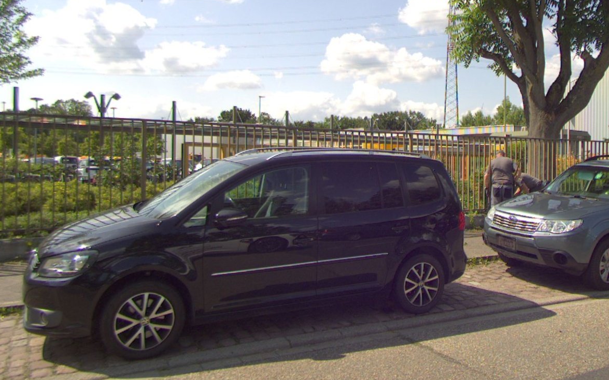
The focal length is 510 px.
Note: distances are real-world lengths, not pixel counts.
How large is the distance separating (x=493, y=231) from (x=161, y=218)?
176 inches

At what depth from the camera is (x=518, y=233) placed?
21.1ft

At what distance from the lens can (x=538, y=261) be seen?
7.34 meters

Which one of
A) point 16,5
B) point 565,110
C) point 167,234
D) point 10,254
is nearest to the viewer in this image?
point 167,234

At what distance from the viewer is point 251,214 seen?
4.57 metres

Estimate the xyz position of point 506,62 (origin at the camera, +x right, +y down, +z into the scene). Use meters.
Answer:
(5.90, -3.57, 14.18)

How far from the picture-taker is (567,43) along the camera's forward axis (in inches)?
505

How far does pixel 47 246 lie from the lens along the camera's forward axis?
759cm

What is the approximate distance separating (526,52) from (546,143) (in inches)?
93.9

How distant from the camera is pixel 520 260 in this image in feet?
24.7

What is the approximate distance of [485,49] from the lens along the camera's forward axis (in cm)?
1384

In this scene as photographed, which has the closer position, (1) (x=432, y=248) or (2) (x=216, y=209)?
(2) (x=216, y=209)

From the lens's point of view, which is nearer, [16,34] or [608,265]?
[608,265]

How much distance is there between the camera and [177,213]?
4357mm

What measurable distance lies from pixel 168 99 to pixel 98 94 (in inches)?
94.3

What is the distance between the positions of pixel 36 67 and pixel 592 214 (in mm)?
8990

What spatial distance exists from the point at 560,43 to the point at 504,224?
27.6 ft

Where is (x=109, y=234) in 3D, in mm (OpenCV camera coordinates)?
(-1481, 325, 4175)

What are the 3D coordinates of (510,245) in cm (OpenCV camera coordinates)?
(278, 72, 664)

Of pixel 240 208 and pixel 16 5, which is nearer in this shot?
pixel 240 208

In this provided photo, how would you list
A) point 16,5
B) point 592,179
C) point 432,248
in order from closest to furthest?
1. point 432,248
2. point 592,179
3. point 16,5

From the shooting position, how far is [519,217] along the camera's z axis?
6609 mm

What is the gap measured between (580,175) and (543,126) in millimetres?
4730
